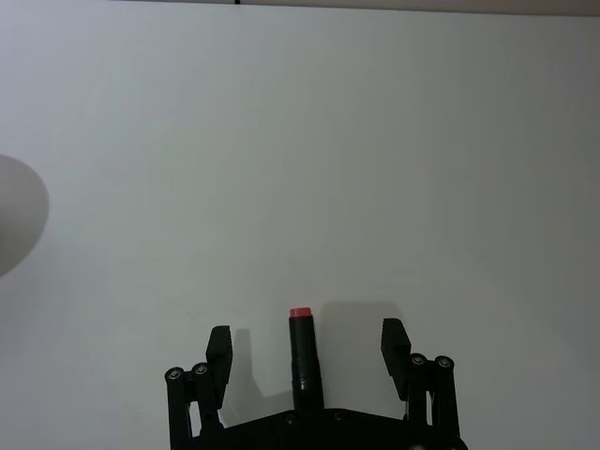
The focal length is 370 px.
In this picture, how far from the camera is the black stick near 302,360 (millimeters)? 208 mm
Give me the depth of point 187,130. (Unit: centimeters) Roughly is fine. 27 cm
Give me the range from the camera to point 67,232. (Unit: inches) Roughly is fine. 9 in
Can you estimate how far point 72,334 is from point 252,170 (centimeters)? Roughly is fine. 15 cm
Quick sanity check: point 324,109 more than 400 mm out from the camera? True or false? false
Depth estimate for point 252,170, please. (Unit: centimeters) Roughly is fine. 27 cm
